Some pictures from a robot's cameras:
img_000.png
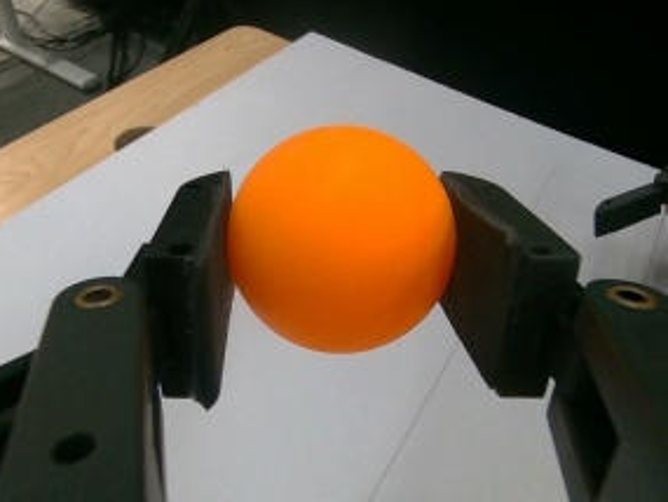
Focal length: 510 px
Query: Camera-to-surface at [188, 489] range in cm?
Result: 24.2 cm.
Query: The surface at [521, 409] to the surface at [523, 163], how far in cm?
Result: 25.0 cm.
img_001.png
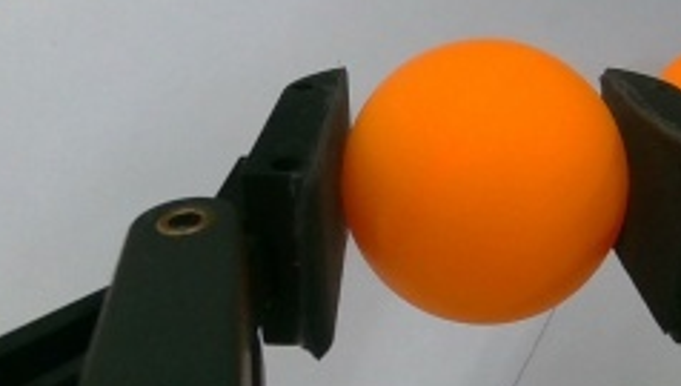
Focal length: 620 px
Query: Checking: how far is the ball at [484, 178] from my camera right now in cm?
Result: 7.8 cm.
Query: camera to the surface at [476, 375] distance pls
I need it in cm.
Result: 20.5 cm.
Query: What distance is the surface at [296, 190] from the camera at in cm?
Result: 7.7 cm.
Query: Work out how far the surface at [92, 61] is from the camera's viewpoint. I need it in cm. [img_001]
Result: 29.2 cm.
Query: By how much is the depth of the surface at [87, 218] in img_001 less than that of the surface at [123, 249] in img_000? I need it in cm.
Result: 8.5 cm.
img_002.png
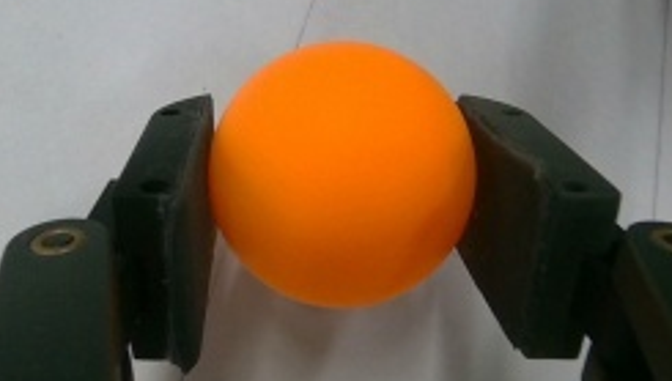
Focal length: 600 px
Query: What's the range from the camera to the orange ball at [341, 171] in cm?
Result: 7.0 cm.
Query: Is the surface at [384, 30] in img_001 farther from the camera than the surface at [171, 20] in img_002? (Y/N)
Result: Y.
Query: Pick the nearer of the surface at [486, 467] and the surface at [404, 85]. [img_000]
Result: The surface at [486, 467].
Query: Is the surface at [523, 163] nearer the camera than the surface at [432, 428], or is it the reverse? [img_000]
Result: The surface at [432, 428].
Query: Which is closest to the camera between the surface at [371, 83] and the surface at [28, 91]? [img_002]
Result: The surface at [371, 83].
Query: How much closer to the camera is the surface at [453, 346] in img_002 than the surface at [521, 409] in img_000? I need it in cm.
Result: 17.9 cm.
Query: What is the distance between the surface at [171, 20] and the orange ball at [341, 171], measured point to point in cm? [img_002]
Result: 8.6 cm.
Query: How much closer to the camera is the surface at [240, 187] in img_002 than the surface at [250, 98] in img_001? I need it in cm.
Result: 19.9 cm.
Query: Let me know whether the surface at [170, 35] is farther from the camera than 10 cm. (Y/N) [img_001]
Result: Y.
